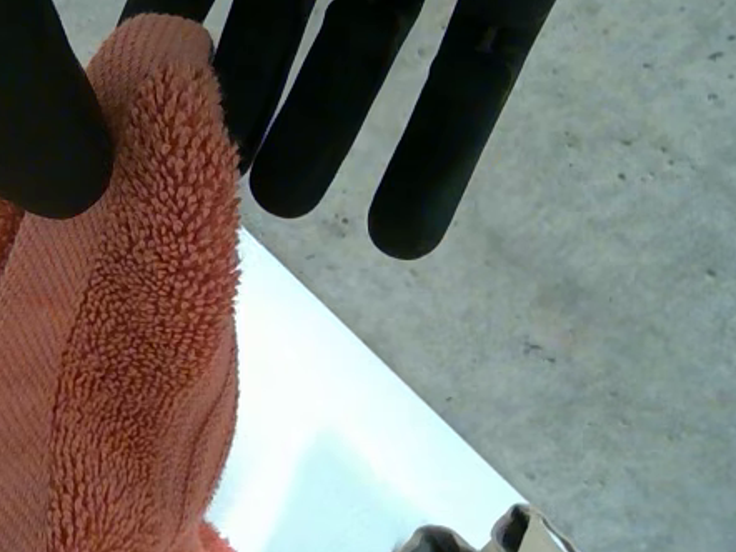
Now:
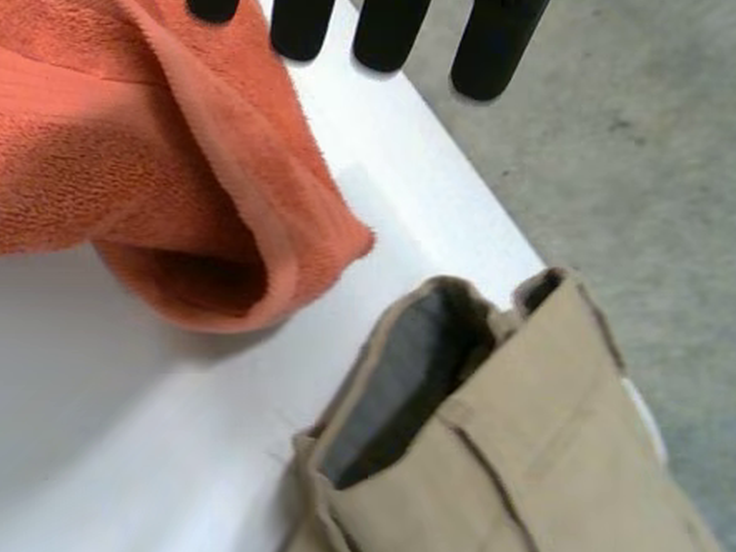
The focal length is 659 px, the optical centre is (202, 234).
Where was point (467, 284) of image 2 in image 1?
[451, 532]
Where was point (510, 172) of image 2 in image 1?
[452, 398]
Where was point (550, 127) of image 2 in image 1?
[476, 355]
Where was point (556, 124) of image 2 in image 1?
[480, 352]
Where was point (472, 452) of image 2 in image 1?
out of view
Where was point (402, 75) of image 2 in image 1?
[343, 325]
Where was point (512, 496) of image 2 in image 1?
out of view
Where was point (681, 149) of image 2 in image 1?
[585, 362]
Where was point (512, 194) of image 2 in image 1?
[459, 417]
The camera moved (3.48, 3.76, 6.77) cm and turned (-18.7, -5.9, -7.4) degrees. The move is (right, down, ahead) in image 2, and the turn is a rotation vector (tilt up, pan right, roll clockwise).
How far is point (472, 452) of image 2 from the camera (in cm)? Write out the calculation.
Same point in image 1: out of view, so can't triangulate
Depth ≈ 20.7 cm
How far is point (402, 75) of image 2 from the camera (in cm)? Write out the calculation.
Same point in image 1: (343, 325)
Lens distortion: small
With the camera's turn undone = (343, 325) rotated by (18.7, 5.9, 7.4) degrees = (418, 131)
Disparity in y = 131 - 75 = 56 px
Pixels from centre = 131 - 234 = -103 px
Depth = (focal length × move down - pixels from centre × move ahead) / disparity = (659 × 3.76 - (-103) × 6.77) / 56 = (2477.84 - (-697.31)) / 56 = 3175.15 / 56 = 56.7 cm
